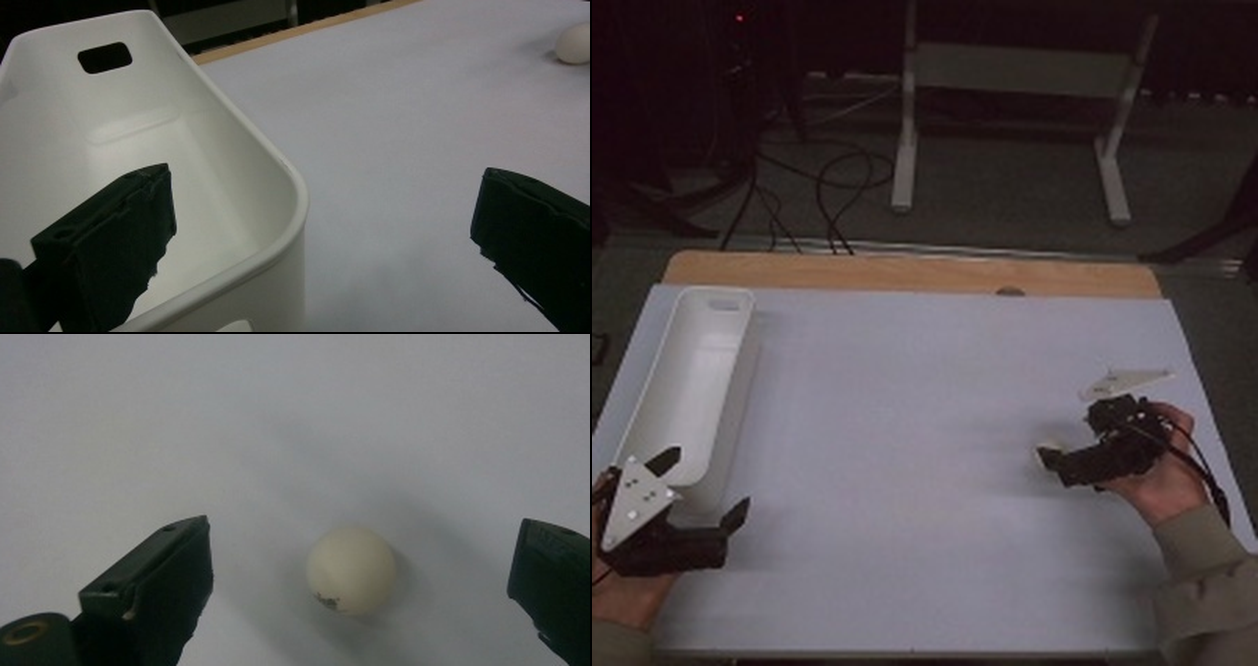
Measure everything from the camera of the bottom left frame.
How wide does the small white ball at x=351, y=567 measure? Give it in inches. Leave out the unit.
1.5
